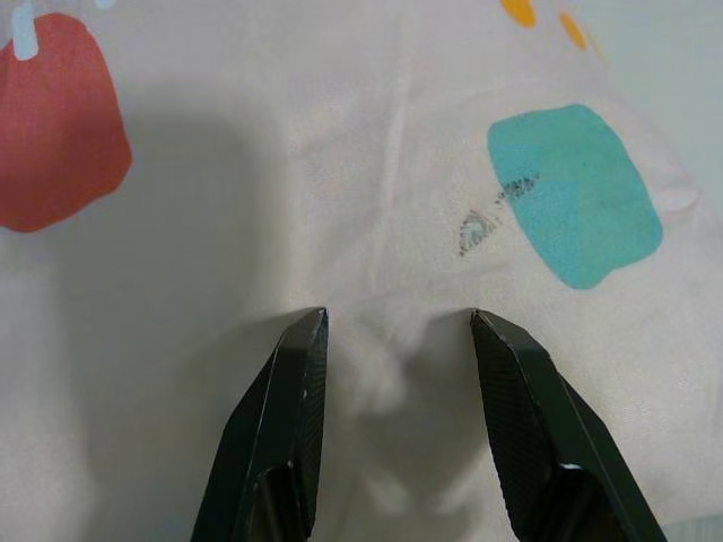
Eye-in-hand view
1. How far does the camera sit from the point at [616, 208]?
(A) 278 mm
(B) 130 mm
B
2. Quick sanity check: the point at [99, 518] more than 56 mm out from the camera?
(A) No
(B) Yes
B
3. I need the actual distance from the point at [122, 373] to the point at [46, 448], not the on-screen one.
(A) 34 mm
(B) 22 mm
B
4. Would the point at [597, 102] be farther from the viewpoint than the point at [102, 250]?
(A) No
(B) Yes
B
